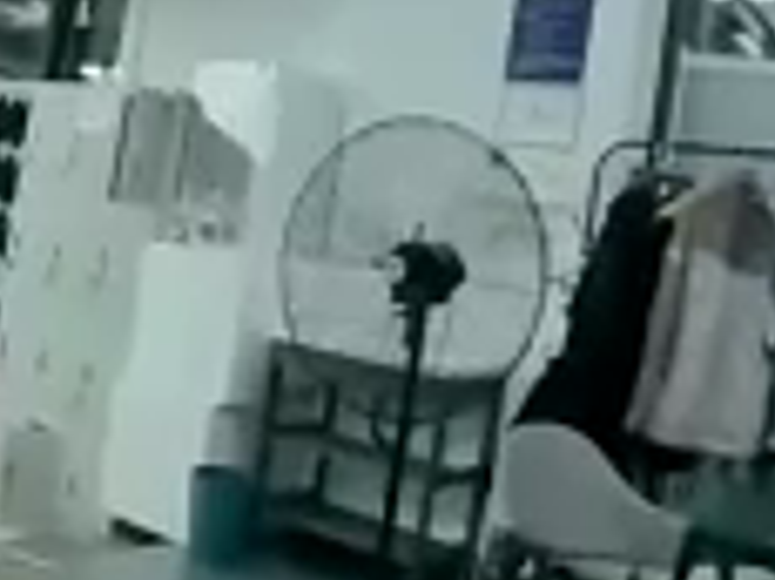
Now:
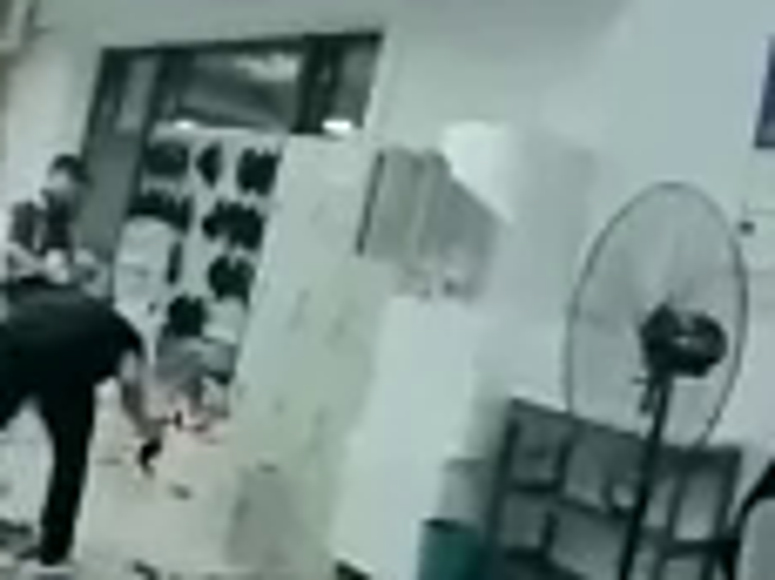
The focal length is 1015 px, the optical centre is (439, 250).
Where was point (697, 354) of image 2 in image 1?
[440, 281]
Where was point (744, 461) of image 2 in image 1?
[507, 389]
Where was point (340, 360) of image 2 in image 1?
[100, 311]
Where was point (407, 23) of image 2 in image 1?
out of view
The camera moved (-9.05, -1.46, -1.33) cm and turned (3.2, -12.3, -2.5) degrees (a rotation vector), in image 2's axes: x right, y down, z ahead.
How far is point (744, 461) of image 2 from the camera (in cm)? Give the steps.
Match in image 1: (507, 389)
Lens distortion: too large to triangulate
Depth by eye ≈ 314.1 cm
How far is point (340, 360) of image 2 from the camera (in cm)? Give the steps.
Match in image 1: (100, 311)
Lens distortion: too large to triangulate
Depth by eye ≈ 385.8 cm
